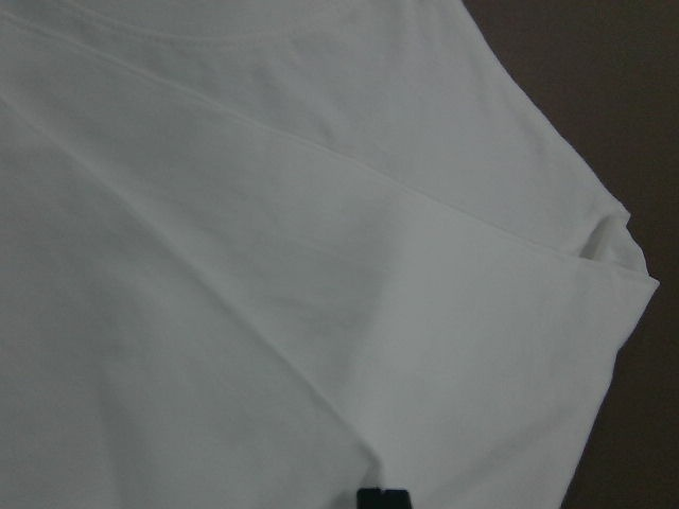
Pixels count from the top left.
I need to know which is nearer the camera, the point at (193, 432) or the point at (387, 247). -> The point at (193, 432)
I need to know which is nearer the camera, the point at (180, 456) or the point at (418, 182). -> The point at (180, 456)
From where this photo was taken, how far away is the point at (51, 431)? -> About 161 millimetres
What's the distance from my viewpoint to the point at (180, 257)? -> About 184 millimetres
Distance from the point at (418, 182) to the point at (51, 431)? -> About 172 millimetres
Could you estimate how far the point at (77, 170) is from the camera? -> About 175 millimetres
